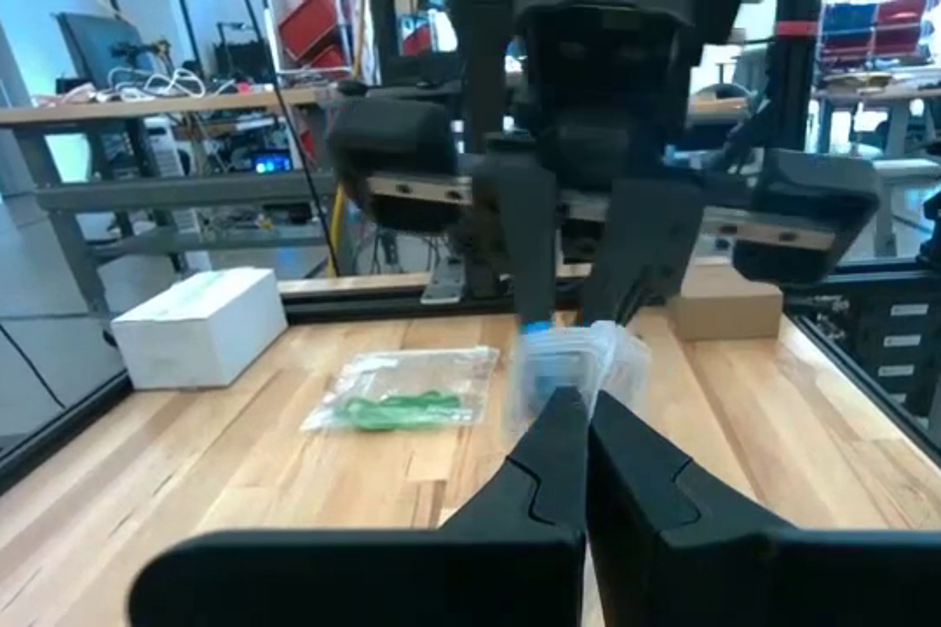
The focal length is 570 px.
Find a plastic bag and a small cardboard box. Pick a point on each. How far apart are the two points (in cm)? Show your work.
Plastic bag: pixel (401, 389), depth ~ 56.3 cm
Small cardboard box: pixel (197, 333), depth ~ 56.7 cm
Difference in the image plane ~ 21.5 cm
Depth difference = 56.7 - 56.3 = 0.4 cm
Distance = sqrt(difference in the image plane**2 + depth difference**2) = sqrt(21.5**2 + 0.4**2) = 21.5 cm
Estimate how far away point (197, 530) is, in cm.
39.9
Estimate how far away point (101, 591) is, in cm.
35.4
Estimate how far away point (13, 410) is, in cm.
210.6
